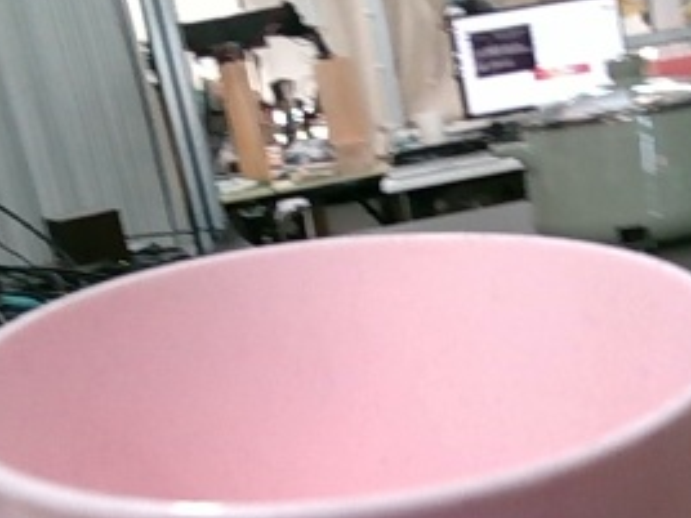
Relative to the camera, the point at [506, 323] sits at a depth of 12 cm.
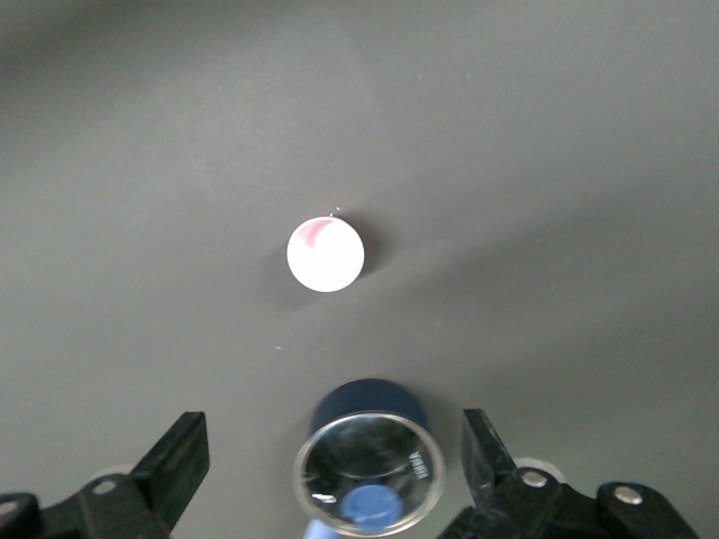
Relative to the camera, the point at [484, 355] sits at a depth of 56 cm.
